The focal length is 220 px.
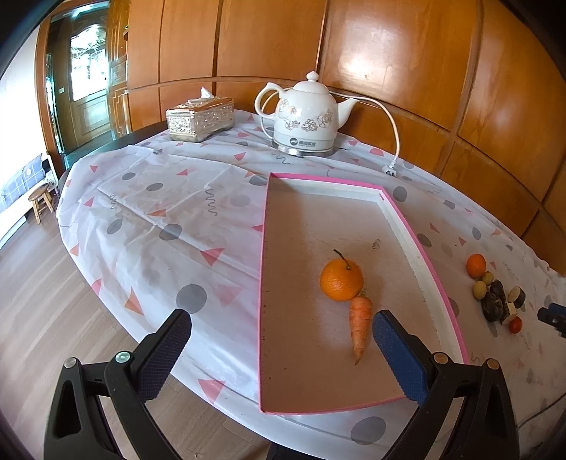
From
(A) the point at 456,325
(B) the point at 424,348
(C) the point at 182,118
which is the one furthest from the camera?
(C) the point at 182,118

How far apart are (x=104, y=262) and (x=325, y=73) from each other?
2.065 feet

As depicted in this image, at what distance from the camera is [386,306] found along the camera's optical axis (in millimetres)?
197

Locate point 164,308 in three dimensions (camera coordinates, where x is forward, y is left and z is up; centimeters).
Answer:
(18.0, 11.2, -5.9)

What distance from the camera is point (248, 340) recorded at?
16.7cm

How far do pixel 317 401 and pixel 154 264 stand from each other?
0.206m

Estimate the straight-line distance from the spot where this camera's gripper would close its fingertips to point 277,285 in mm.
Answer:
75

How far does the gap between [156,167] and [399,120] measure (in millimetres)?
578

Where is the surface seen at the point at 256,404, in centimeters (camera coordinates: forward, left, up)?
(14.2, 2.0, -12.8)

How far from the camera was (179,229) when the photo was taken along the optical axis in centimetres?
24.8

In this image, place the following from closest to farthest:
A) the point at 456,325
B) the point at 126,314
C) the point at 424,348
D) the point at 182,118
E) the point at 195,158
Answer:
the point at 424,348
the point at 456,325
the point at 126,314
the point at 195,158
the point at 182,118

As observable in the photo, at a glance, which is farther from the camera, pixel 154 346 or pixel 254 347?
pixel 254 347

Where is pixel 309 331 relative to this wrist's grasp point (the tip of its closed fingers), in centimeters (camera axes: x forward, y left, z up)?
(4.4, -2.4, -3.7)

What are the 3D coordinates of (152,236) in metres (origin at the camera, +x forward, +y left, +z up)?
(0.235, 0.158, 0.013)

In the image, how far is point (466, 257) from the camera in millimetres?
282

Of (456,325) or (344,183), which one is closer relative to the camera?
(456,325)

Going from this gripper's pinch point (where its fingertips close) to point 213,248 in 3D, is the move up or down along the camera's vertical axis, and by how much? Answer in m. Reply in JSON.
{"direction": "up", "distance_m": 0.032}

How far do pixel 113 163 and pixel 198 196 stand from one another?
1.096ft

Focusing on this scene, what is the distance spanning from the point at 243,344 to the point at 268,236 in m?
0.127

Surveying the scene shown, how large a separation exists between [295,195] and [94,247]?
309 mm

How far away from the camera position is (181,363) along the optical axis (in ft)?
0.509

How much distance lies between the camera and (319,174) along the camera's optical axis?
36.6cm

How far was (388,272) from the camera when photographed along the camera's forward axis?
0.230 metres

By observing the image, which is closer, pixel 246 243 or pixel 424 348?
pixel 424 348

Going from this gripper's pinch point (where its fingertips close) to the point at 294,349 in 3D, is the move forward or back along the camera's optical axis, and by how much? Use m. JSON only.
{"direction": "forward", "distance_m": 0.031}

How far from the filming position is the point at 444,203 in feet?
1.169

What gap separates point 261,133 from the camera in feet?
1.743
